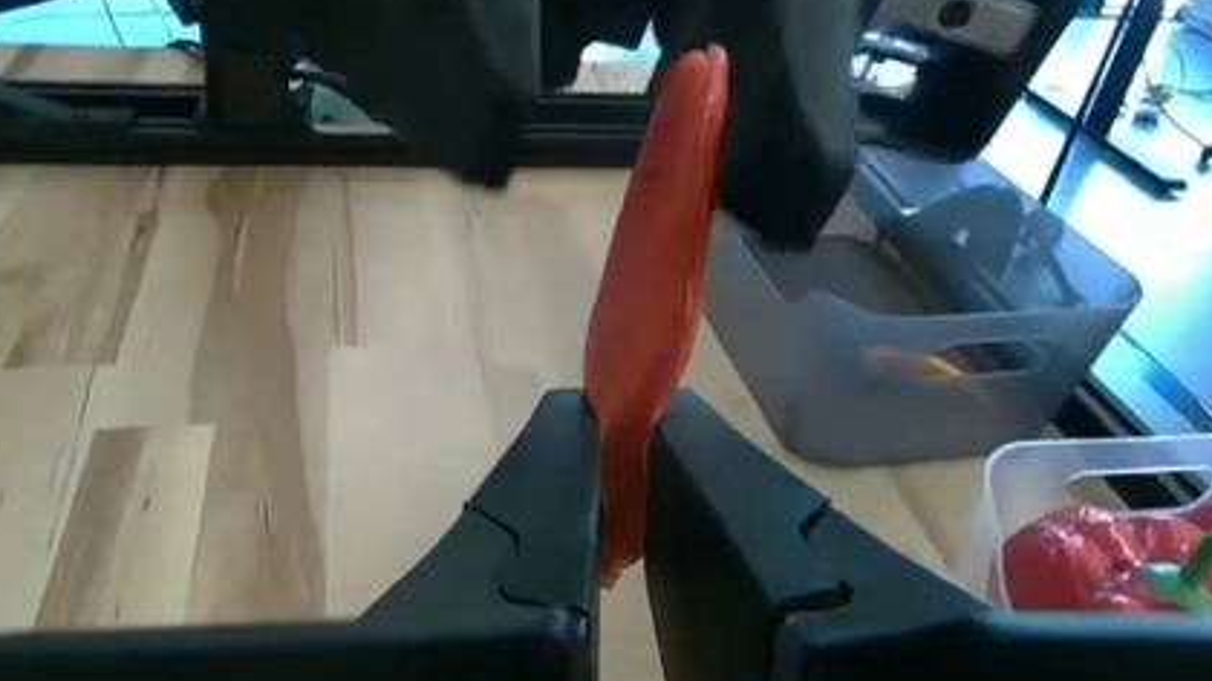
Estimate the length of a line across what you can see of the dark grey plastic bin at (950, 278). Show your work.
Actual size ≈ 16.6 cm
Edges: (747, 385), (1080, 238)
Size in the image = sqrt((1080 - 747)^2 + (385 - 238)^2) = 364 px
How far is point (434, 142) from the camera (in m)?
0.087
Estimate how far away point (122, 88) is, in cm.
56.5
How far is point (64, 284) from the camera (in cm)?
43.1
